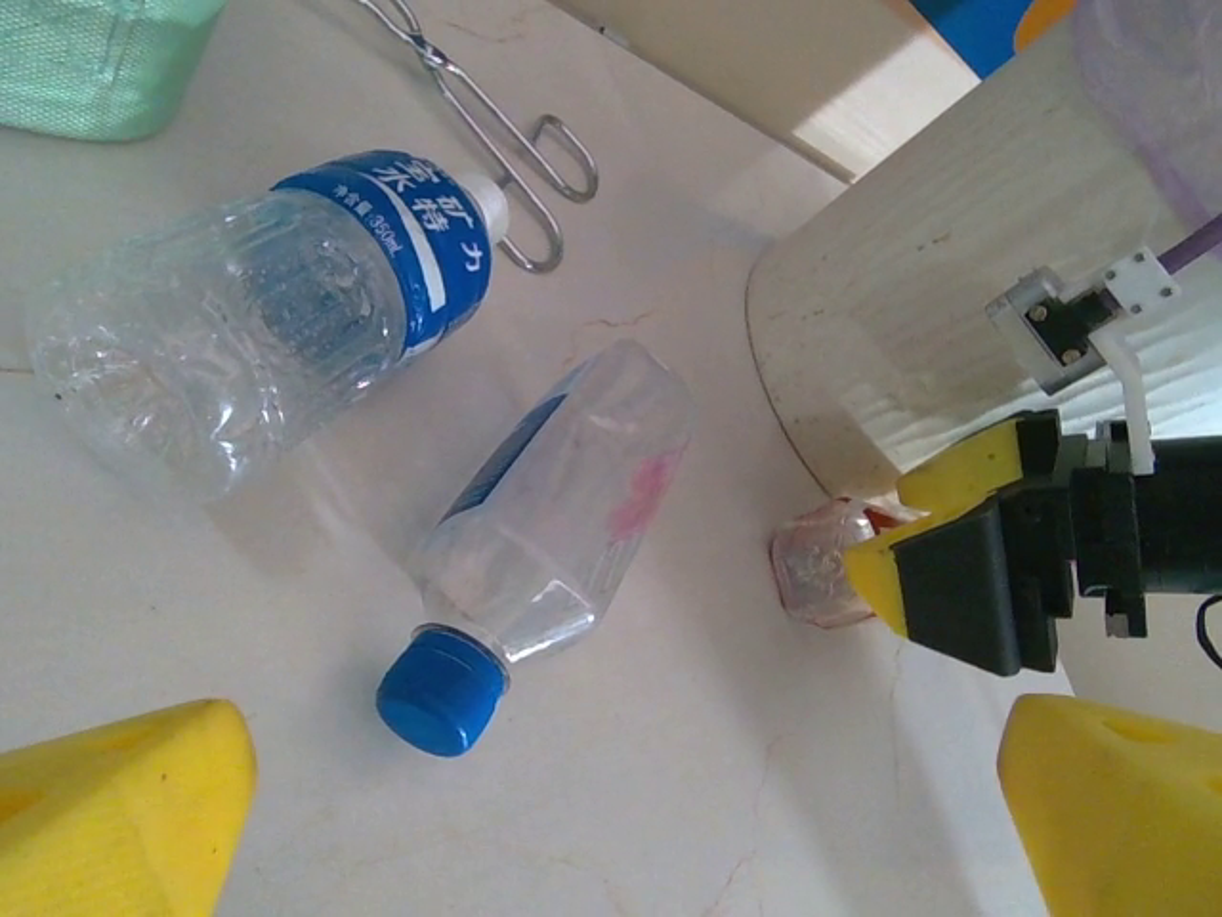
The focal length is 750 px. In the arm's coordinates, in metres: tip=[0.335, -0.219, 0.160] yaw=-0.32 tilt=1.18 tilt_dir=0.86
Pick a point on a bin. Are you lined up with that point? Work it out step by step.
Bin: pixel (898, 325)
Where the gripper would land if lowered straight down: (228, 837)
Gap right in the image ≈ 0.238 m
Gap up in the image ≈ 0.248 m
Image right, in the arm's axes = (cos(yaw), sin(yaw)) = (cos(-0.32), sin(-0.32)) = (0.949, -0.315)
Image up, in the arm's axes = (-sin(yaw), cos(yaw)) = (0.315, 0.949)
Move = gap right × image right + gap up × image up = 0.238 × (0.949, -0.315) + 0.248 × (0.315, 0.949) = (0.304, 0.160) m
New position = tip + move = (0.335, -0.219) + (0.304, 0.160) = (0.639, -0.059) m
Length of the move = √(0.304² + 0.160²) = 0.344 m
Lined up (within 0.02 m)? 0.344 ≥ 0.02, so no
